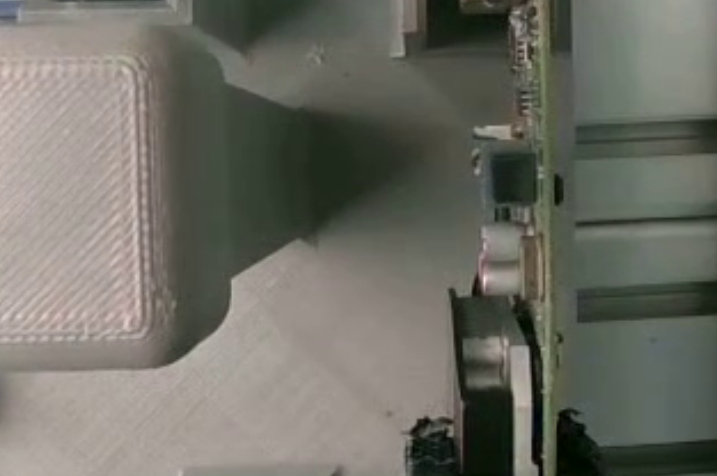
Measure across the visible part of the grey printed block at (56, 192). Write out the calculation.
True span ~ 2.8 cm
Edge pixels: (49, 24), (65, 369)
Apparent span = sqrt((65 - 49)**2 + (369 - 24)**2) = 345 px
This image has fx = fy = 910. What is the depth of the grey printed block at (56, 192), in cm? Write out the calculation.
Distance = focal length * true span / apparent span = 910 * 2.8 / 345 = 7.4 cm
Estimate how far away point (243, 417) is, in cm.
21.5
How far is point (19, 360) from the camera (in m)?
0.074
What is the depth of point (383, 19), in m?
0.213
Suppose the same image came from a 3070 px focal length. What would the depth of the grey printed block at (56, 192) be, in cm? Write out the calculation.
Distance = focal length * true span / apparent span = 3070 * 2.8 / 345 = 24.9 cm
